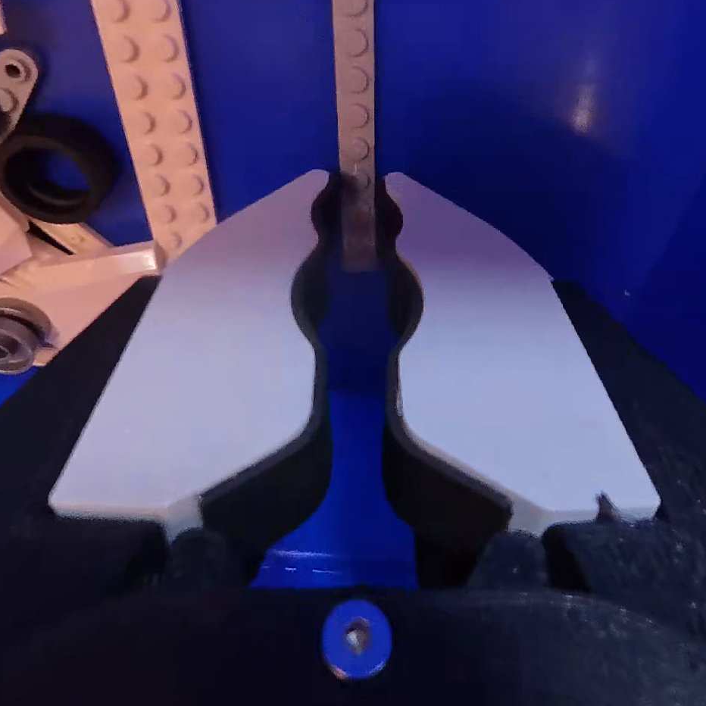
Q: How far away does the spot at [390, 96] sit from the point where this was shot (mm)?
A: ~123 millimeters
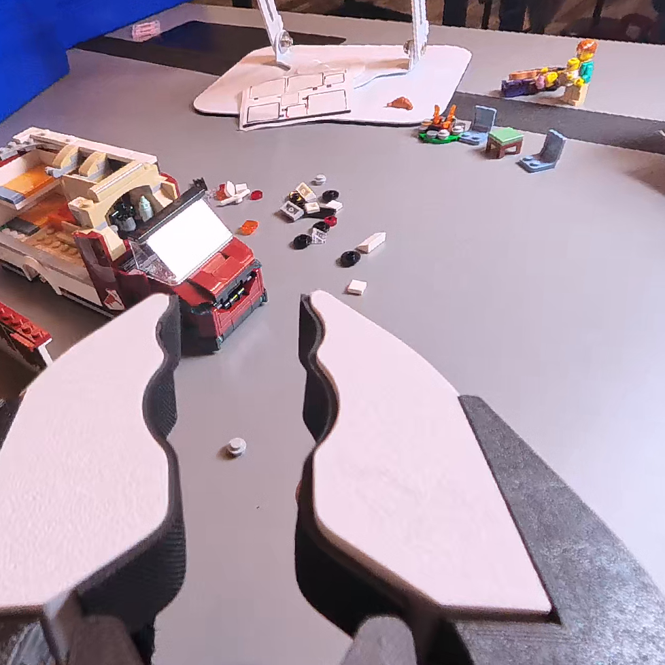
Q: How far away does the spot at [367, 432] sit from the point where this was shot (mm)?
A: ~89 millimeters
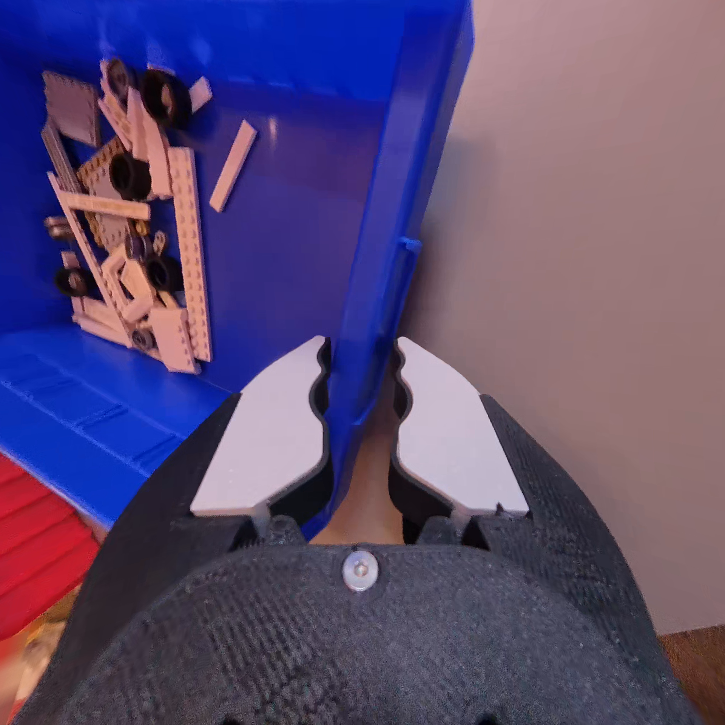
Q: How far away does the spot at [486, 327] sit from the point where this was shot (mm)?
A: ~147 millimeters
